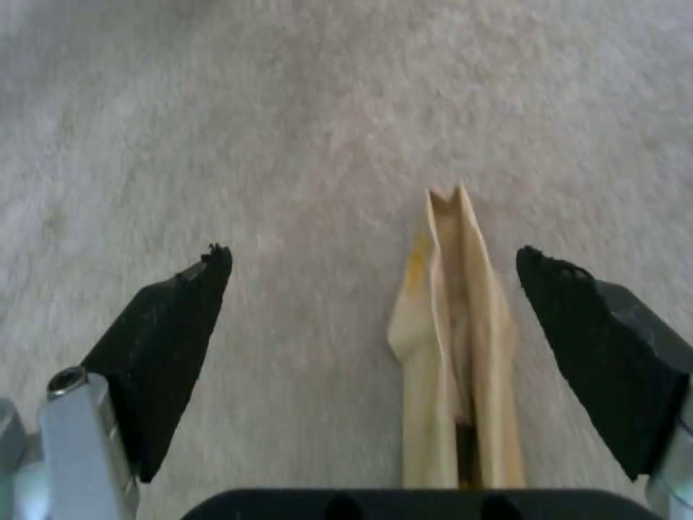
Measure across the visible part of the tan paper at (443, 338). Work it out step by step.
True size ≈ 7.8 cm
Edge pixels: (389, 342), (515, 335)
Size in the image = sqrt((515 - 389)^2 + (342 - 335)^2) = 126 px
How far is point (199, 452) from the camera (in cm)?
22.2
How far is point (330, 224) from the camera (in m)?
0.263
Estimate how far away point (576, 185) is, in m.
0.262
